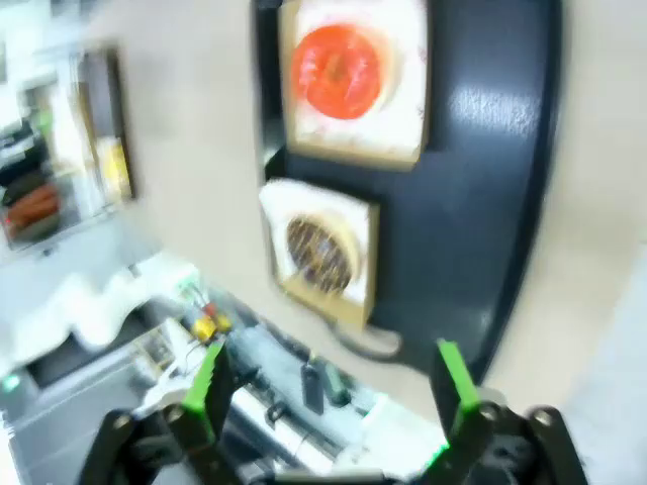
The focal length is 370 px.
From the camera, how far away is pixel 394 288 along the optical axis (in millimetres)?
371

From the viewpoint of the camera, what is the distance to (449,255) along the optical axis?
12.32 inches

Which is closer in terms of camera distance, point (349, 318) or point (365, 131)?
point (365, 131)

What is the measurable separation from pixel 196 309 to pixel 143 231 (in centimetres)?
31.4

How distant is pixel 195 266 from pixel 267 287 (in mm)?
236

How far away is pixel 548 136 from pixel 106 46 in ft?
2.819

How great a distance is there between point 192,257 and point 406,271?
1.603 ft

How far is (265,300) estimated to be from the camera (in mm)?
573

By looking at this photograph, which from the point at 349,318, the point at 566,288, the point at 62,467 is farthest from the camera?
the point at 62,467

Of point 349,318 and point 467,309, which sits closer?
point 467,309

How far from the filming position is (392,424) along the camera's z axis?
606 millimetres

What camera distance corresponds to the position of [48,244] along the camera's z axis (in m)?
3.451

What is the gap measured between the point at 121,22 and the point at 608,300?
2.830ft

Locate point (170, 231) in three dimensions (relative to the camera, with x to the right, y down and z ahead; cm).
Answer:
(-32.6, -3.7, 73.2)

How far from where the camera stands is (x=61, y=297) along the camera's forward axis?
858mm

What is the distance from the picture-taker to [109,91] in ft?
2.171

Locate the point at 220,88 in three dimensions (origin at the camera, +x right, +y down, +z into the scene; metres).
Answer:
(-0.134, -0.210, 0.433)

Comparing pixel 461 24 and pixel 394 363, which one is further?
pixel 394 363

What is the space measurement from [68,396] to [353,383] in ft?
14.021

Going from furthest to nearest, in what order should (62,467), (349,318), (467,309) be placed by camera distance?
1. (62,467)
2. (349,318)
3. (467,309)

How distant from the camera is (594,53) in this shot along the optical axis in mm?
171

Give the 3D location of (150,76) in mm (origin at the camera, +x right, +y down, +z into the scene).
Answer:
(-305, -304, 544)

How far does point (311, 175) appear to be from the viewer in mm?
383
